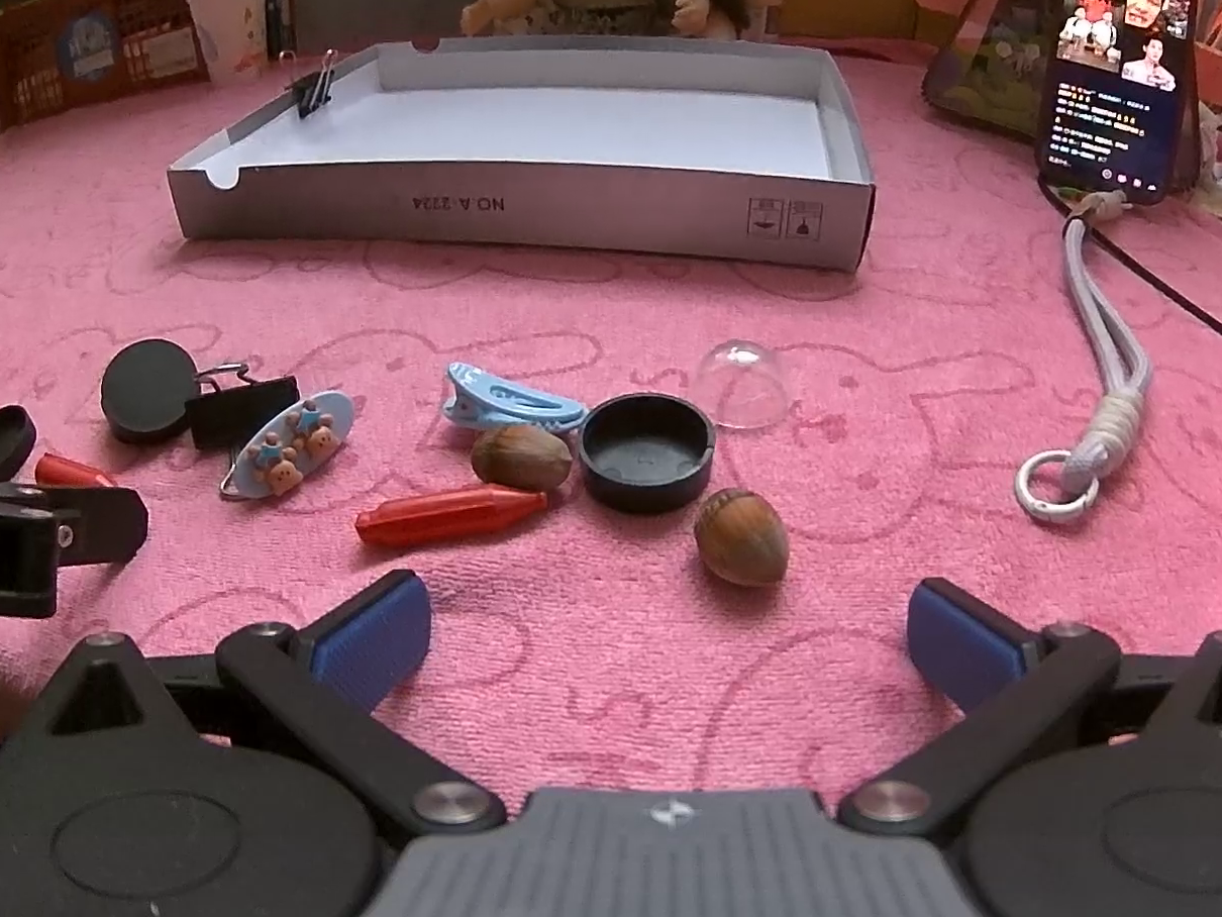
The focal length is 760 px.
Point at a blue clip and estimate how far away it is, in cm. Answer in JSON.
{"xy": [512, 404], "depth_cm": 19.2}
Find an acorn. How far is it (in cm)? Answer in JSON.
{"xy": [741, 537], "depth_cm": 15.8}
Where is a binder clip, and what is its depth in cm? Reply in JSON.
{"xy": [315, 86], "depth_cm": 37.5}
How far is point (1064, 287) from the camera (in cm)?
27.6
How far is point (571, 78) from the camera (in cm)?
44.8
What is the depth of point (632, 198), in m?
0.263
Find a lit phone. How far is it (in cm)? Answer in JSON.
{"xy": [1118, 56], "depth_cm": 32.2}
